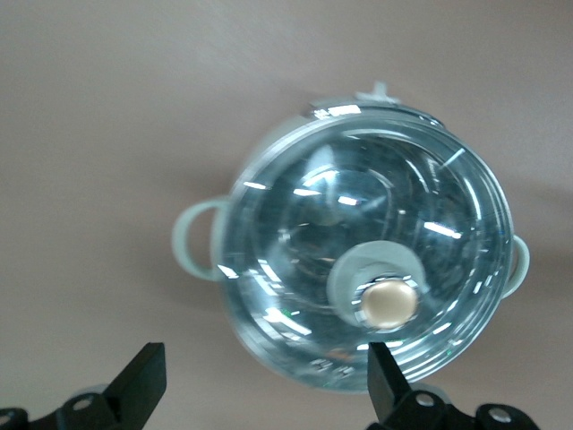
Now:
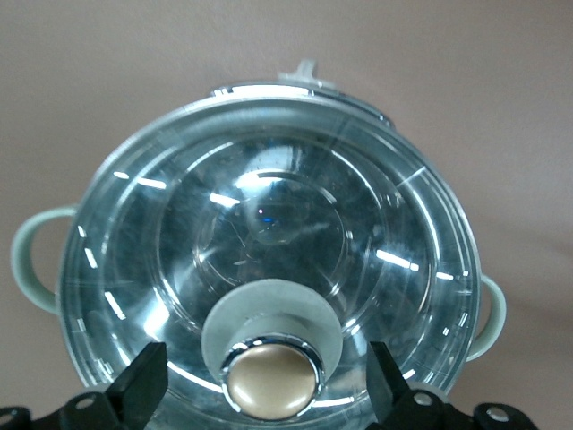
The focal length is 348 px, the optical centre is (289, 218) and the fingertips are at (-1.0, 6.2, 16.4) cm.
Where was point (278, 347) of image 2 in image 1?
[390, 281]
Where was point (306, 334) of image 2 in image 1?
[404, 273]
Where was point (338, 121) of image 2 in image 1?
[407, 128]
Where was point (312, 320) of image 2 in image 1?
[404, 265]
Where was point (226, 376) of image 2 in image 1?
[358, 306]
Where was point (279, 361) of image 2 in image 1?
[393, 290]
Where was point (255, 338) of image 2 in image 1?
[375, 277]
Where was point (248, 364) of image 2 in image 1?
[373, 294]
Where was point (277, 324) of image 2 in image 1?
[385, 268]
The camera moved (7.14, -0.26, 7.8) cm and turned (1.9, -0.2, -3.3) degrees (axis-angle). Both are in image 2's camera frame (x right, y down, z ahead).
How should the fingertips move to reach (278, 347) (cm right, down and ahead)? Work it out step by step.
Match in image 1: (390, 281)
Lens distortion: small
Without the rotation = (390, 281) rotated by (-1.9, 0.2, 3.3) degrees = (388, 299)
Parallax in x = 388 − 278 = 110 px
Pixels from centre = 388 − 289 = 99 px
Depth = (focal length × move right − pixels from centre × move ahead) / parallax = (348 × 7.14 − 99 × 7.8) / 110 = (2484.72 − 772.2) / 110 = 1712.52 / 110 = 15.6 cm
Right of the camera = (x − centre x) × depth / focal length = (278 − 289) × 15.6 / 348 = -0.5 cm
Down from the camera = (y − centre y) × depth / focal length = (347 − 218) × 15.6 / 348 = 5.8 cm
From the fingertips = (right, down, depth) − fingertips = (-0.5, 5.8, 15.6) − (-1.0, 6.2, 16.4) = (0.5, -0.4, -0.8) cm
Would the fingertips close on that exact spot? yes
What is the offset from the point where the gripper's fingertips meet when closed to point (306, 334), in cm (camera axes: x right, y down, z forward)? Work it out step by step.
Match in image 1: (404, 273)
Lens distortion: small
Without the rotation = (404, 273) rotated by (-1.9, 0.2, 3.3) degrees = (402, 292)
Parallax in x = 402 − 306 = 96 px
Pixels from centre = 402 − 289 = 113 px
Depth = (focal length × move right − pixels from centre × move ahead) / parallax = (348 × 7.14 − 113 × 7.8) / 96 = (2484.72 − 881.4) / 96 = 1603.32 / 96 = 16.7 cm
Right of the camera = (x − centre x) × depth / focal length = (306 − 289) × 16.7 / 348 = 0.8 cm
Down from the camera = (y − centre y) × depth / focal length = (334 − 218) × 16.7 / 348 = 5.6 cm
From the fingertips = (right, down, depth) − fingertips = (0.8, 5.6, 16.7) − (-1.0, 6.2, 16.4) = (1.8, -0.6, 0.3) cm
Would the fingertips close on that exact spot? yes
